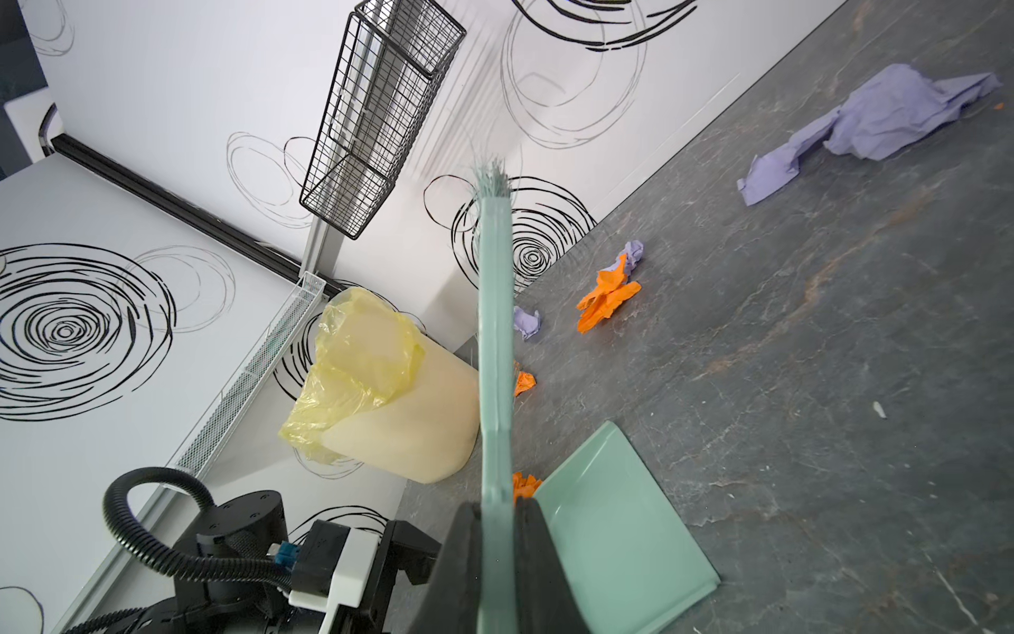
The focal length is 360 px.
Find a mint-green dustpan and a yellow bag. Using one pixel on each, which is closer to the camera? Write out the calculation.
Mint-green dustpan: pixel (639, 571), depth ≈ 25.4 cm
Yellow bag: pixel (371, 353), depth ≈ 52.4 cm
Depths: 25.4 < 52.4
Closer: mint-green dustpan
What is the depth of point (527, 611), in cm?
6.1
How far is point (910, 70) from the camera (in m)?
0.23
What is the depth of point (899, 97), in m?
0.23
